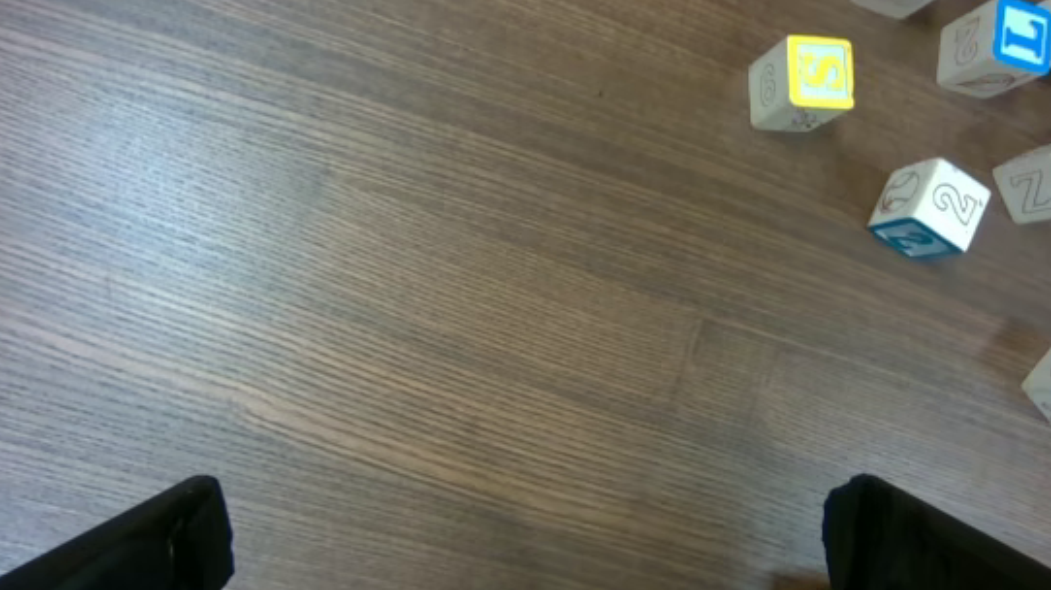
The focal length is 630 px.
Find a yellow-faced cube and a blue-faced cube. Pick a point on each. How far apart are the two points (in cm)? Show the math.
Yellow-faced cube: pixel (801, 80), depth: about 25.2 cm
Blue-faced cube: pixel (995, 53), depth: about 27.2 cm
Offset across the image: about 9.6 cm
Depth offset = 27.2 - 25.2 = 2.0 cm
Distance = sqrt(offset across the image^2 + depth offset^2) = sqrt(9.6^2 + 2.0^2) = 9.8 cm
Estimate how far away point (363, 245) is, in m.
0.24
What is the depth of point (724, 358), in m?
0.27
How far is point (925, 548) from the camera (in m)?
0.08
